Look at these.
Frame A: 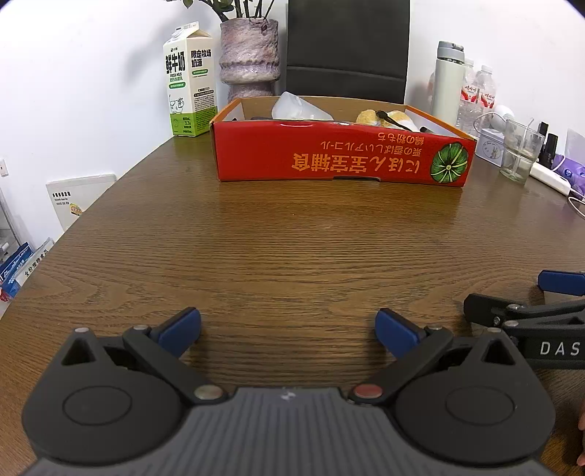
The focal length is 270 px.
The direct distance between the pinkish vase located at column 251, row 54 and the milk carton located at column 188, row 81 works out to 13.9 centimeters.
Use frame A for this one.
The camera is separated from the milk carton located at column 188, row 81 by 40.3 centimeters.
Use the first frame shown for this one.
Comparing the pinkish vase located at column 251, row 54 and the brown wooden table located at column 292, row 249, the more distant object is the pinkish vase.
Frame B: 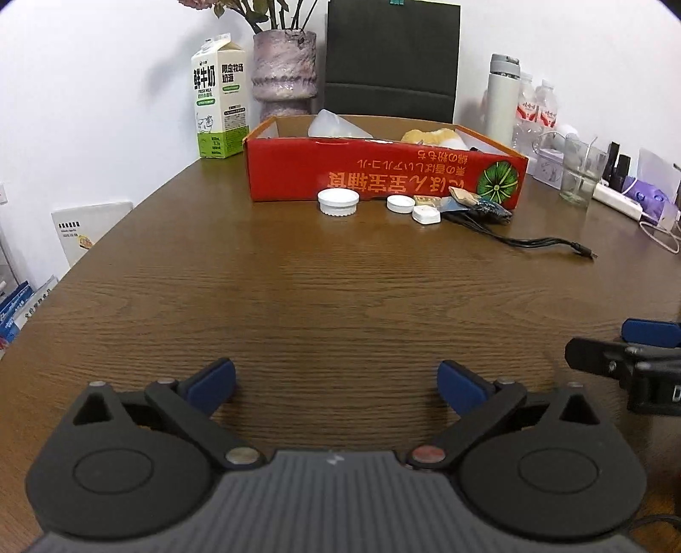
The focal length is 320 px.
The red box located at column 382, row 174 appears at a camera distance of 32.0 centimeters.
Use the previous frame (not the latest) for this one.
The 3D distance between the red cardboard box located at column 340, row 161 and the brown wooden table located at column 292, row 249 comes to 13.5 centimeters.
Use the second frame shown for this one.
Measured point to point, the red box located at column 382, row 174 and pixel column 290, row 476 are 31.3 centimeters apart.
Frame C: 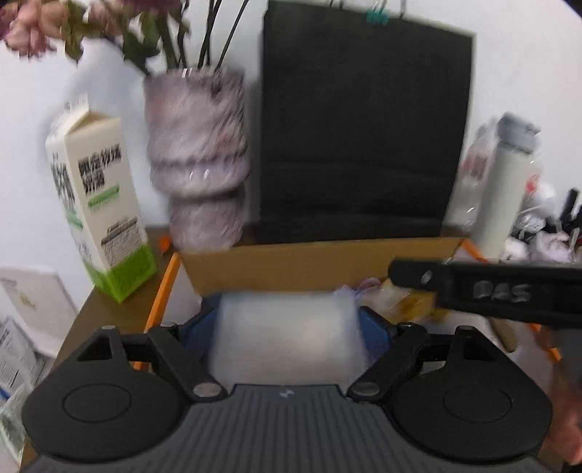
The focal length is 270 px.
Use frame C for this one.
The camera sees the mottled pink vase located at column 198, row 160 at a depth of 27.4 centimeters.
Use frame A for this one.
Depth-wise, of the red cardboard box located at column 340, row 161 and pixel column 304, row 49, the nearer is the red cardboard box located at column 340, row 161.
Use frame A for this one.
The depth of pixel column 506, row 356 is 6.2 centimeters.
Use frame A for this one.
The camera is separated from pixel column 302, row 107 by 32.6 centimeters.
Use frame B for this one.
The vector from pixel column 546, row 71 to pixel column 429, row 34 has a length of 35.7 centimeters.
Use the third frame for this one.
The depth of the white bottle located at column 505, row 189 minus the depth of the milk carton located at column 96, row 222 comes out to 5.3 centimeters.
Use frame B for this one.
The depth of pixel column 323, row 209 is 31.0 centimeters.
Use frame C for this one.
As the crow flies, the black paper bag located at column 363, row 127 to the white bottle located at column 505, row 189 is 22.0 centimeters.
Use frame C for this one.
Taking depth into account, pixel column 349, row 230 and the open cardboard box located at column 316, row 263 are 9.3 centimeters apart.
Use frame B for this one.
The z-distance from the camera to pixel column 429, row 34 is 43.5 centimeters.
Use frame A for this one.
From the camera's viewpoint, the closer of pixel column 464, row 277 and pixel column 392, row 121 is pixel column 464, row 277.
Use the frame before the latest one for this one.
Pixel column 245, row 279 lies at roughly 22.3 centimeters from the camera.
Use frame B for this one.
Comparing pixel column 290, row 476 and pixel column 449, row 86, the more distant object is pixel column 449, row 86.
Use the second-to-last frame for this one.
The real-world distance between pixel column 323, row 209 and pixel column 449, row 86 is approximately 41.8 centimeters.
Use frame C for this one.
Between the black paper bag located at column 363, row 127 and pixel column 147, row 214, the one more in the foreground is the black paper bag located at column 363, row 127.
